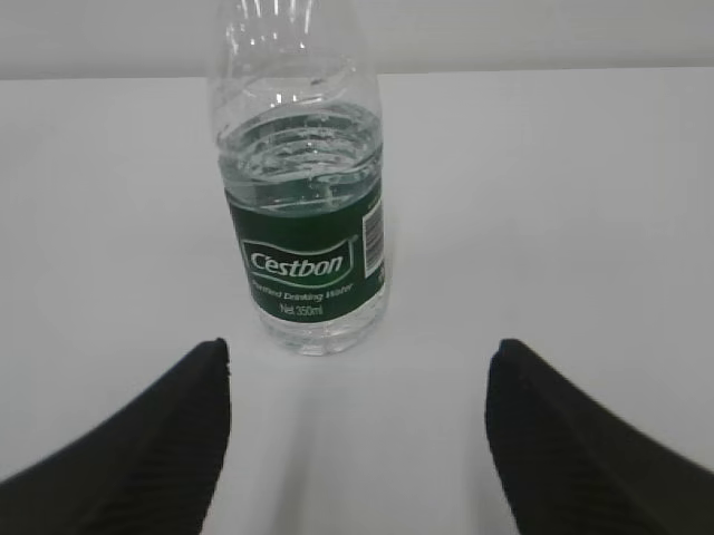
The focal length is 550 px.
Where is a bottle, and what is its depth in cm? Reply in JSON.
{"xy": [296, 110], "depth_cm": 17.9}
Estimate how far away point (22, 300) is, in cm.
28.1
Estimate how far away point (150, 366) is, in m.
0.242
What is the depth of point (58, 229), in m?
0.326
